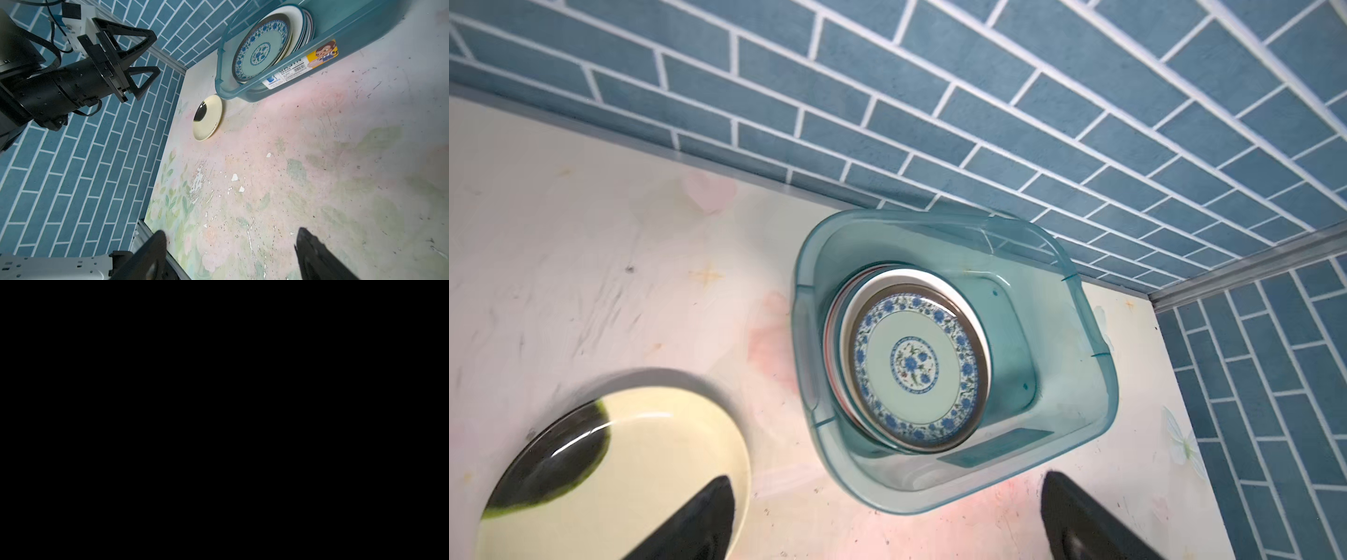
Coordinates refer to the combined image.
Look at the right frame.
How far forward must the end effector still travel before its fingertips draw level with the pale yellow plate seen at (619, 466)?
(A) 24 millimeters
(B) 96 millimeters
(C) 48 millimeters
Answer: B
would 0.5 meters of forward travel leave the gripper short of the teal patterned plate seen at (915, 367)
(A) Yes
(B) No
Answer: B
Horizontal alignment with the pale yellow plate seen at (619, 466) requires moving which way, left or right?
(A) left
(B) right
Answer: A
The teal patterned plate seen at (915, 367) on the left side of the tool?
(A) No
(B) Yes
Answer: A
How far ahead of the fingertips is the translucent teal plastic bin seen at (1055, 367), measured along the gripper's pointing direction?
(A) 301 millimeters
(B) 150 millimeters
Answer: A
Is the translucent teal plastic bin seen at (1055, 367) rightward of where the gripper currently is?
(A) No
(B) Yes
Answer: B
